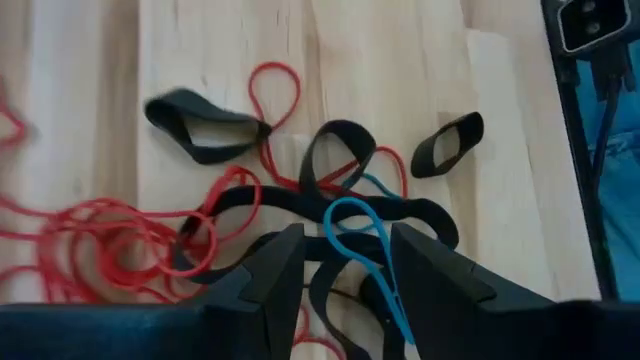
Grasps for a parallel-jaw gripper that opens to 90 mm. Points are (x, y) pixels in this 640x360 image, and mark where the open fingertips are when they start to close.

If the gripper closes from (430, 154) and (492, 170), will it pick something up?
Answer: No

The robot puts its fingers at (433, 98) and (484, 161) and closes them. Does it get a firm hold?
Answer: Yes

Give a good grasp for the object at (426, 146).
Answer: [[421, 119], [463, 173]]

